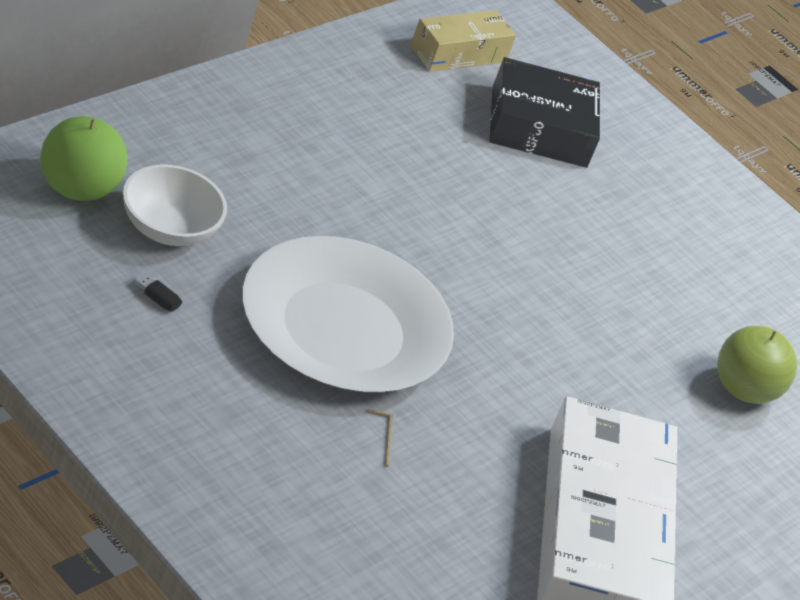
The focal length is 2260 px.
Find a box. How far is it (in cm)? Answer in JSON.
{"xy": [462, 40], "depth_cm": 209.0}
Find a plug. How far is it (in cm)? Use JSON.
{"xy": [159, 292], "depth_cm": 177.7}
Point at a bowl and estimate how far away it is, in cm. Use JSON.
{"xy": [174, 204], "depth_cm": 186.5}
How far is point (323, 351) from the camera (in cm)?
178.8
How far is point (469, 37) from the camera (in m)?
2.097
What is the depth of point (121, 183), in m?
1.872
